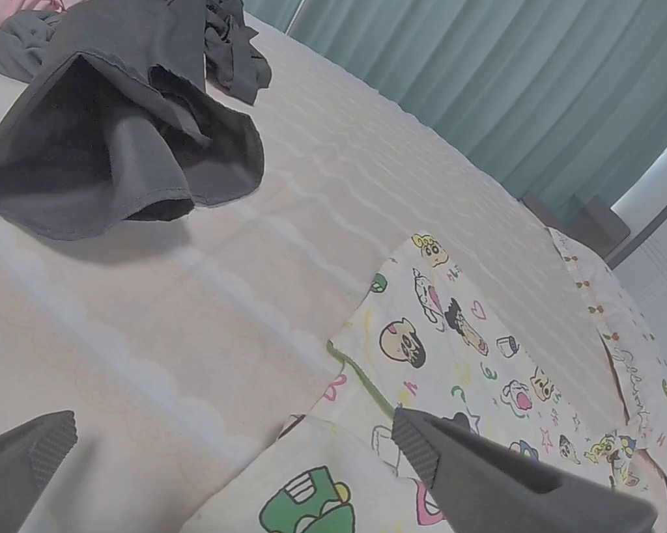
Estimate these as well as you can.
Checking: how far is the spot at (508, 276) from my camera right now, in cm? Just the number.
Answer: 53.8
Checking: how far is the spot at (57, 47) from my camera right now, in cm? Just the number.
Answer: 14.4
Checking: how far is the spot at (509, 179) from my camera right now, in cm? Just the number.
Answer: 148.3
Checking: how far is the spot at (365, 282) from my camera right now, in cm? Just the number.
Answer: 28.0
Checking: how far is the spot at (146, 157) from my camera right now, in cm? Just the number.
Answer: 15.3
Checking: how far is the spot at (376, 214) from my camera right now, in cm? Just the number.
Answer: 38.0
